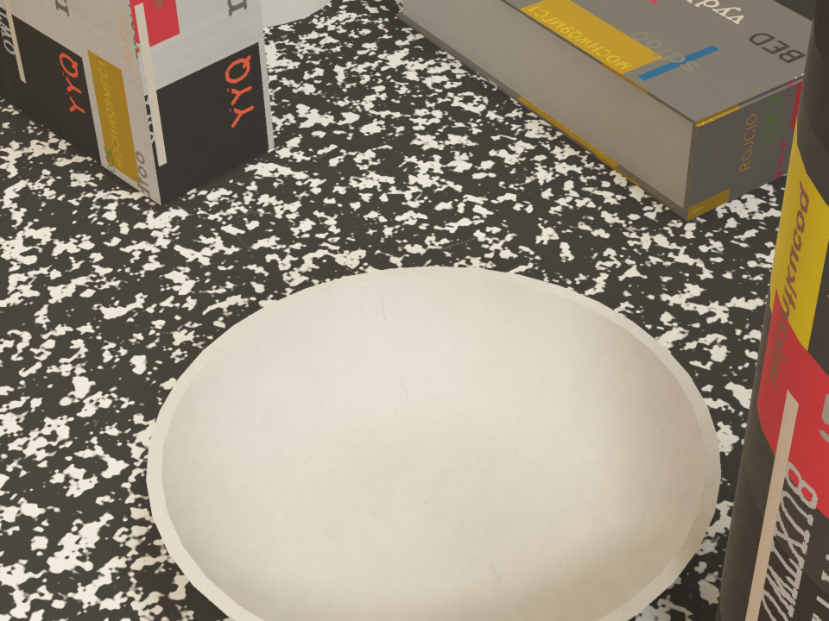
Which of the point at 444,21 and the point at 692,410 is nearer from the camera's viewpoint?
the point at 692,410

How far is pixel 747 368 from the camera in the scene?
14.46 inches

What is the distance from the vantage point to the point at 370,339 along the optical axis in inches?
14.02

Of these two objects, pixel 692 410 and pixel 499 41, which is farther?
pixel 499 41

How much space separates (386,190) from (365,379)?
88 millimetres

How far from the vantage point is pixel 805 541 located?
0.218m

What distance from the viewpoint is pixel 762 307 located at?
1.262 feet

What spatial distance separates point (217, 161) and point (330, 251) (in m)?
0.048

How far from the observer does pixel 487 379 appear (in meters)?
0.354

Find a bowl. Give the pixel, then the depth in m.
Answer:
[433,455], 0.341 m

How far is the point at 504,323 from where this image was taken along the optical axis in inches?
13.98

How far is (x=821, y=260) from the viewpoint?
19.5 centimetres

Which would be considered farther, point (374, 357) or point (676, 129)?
point (676, 129)

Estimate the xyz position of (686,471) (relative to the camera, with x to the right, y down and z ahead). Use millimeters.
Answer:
(56, 33, 314)

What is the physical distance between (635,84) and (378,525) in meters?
0.150

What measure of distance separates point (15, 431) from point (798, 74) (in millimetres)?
221

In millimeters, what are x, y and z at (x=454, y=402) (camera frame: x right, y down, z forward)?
(9, 21, 353)

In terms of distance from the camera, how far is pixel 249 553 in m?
0.315
